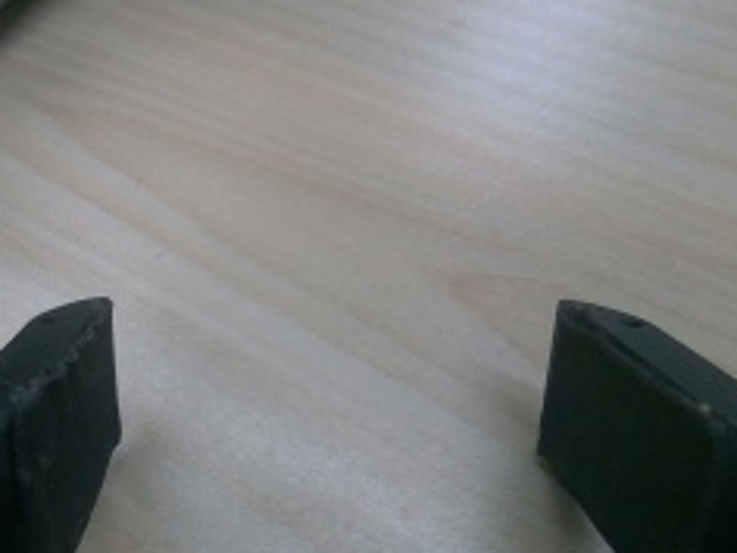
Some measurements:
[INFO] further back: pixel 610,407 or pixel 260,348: pixel 260,348
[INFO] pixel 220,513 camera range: 4 inches
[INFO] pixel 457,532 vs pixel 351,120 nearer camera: pixel 457,532
